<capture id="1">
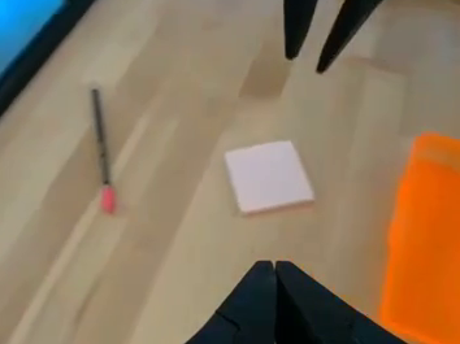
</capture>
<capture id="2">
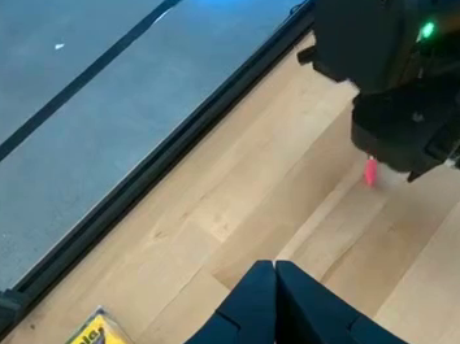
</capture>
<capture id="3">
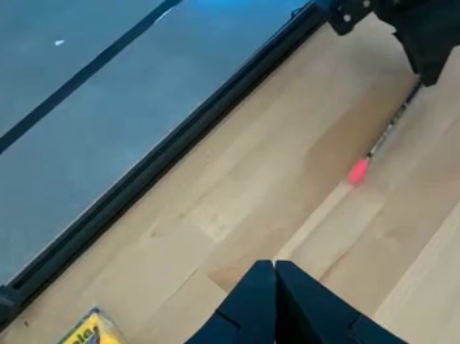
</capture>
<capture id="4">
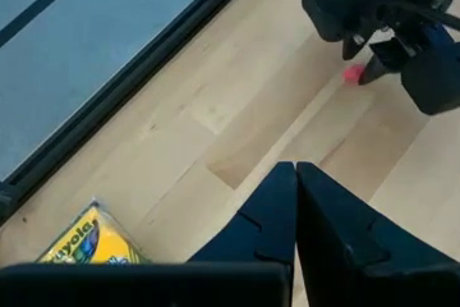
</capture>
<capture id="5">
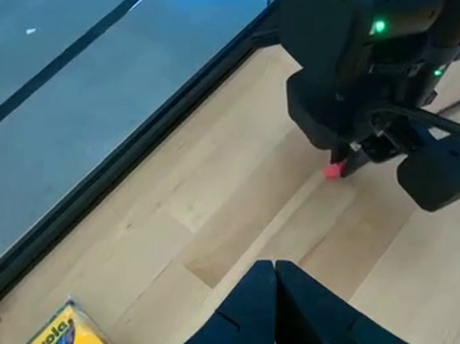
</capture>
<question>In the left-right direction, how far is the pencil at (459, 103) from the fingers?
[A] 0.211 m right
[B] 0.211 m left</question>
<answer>A</answer>
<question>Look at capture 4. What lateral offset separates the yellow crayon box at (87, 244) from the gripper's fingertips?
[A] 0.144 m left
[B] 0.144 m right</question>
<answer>A</answer>
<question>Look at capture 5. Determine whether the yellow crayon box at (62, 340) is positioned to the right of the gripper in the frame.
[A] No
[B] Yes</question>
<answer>A</answer>
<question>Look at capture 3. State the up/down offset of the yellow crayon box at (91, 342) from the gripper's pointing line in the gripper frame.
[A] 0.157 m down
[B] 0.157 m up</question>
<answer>A</answer>
